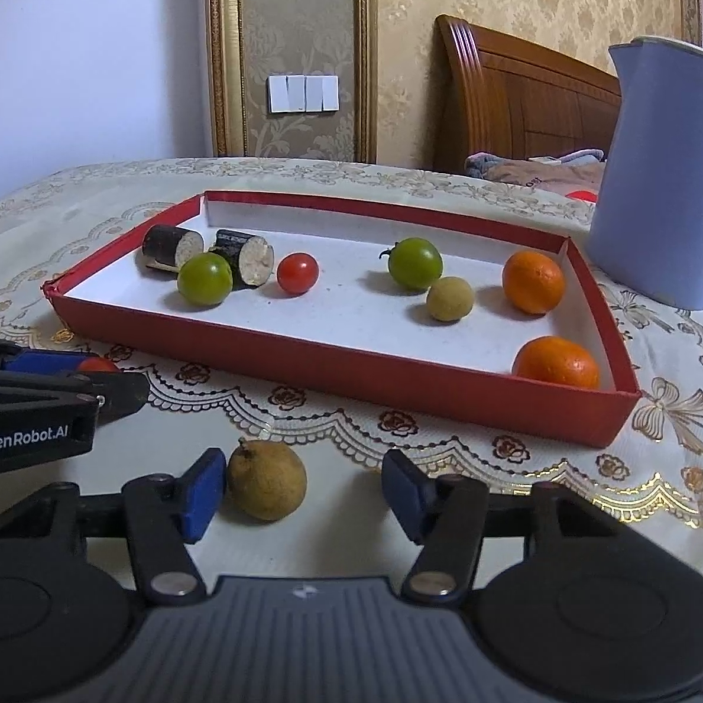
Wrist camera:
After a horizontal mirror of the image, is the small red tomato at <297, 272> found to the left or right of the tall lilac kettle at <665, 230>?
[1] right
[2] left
1
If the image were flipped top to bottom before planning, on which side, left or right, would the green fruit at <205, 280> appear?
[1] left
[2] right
1
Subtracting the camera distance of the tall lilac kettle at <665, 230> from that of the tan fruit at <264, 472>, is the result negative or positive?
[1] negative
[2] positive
1
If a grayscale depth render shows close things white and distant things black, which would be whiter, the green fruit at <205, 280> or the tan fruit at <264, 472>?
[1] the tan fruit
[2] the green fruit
1
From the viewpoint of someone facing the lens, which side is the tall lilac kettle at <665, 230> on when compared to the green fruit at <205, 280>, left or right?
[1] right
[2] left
2
